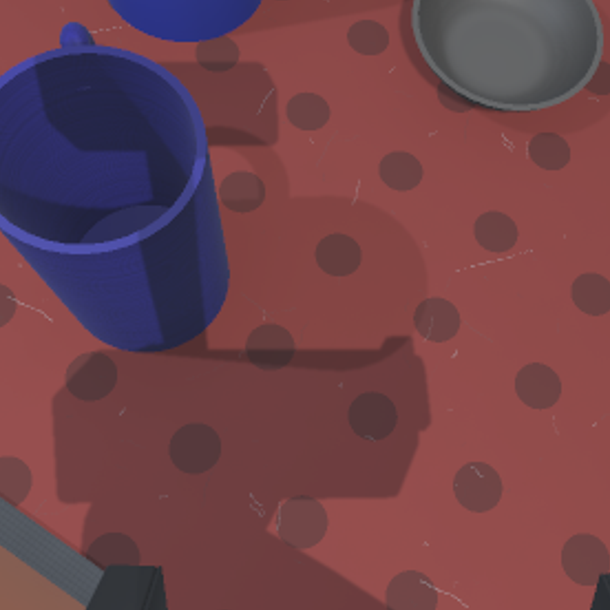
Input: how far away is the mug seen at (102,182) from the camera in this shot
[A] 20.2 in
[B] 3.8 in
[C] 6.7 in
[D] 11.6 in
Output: [D] 11.6 in
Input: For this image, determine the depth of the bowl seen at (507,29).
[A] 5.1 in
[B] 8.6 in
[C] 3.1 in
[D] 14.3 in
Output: [D] 14.3 in
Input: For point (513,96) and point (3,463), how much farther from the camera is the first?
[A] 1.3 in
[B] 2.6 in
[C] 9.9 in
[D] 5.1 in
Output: [B] 2.6 in
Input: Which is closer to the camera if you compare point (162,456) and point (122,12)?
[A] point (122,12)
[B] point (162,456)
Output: [B] point (162,456)
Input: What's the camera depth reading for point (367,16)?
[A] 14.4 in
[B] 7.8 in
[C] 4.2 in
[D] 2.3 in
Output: [A] 14.4 in
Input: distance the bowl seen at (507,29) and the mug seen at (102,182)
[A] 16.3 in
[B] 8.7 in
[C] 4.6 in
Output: [B] 8.7 in
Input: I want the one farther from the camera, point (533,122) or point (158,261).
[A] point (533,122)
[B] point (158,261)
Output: [A] point (533,122)
